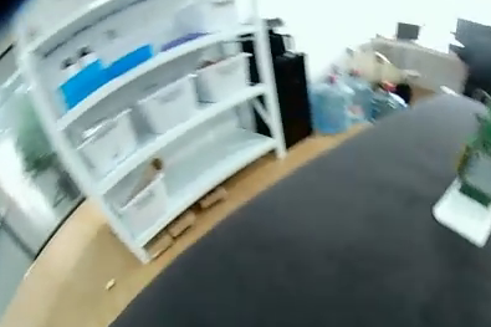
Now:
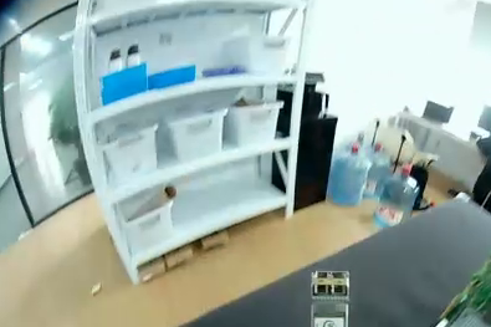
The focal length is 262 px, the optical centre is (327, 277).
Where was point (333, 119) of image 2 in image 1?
[300, 56]
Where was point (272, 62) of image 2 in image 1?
[227, 19]
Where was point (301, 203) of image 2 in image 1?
[290, 141]
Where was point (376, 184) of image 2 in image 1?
[362, 108]
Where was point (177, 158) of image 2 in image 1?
[156, 132]
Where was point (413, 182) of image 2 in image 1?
[398, 98]
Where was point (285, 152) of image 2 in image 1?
[262, 97]
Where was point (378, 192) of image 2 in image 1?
[366, 115]
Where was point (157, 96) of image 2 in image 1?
[119, 82]
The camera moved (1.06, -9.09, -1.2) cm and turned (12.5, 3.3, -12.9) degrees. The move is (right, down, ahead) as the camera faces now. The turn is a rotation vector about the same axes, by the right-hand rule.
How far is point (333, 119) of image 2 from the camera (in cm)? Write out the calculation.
Match in image 1: (300, 56)
Lens distortion: too large to triangulate
Depth ≈ 153.7 cm
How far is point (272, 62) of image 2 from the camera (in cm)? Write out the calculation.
Match in image 1: (227, 19)
Lens distortion: too large to triangulate
Depth ≈ 102.2 cm
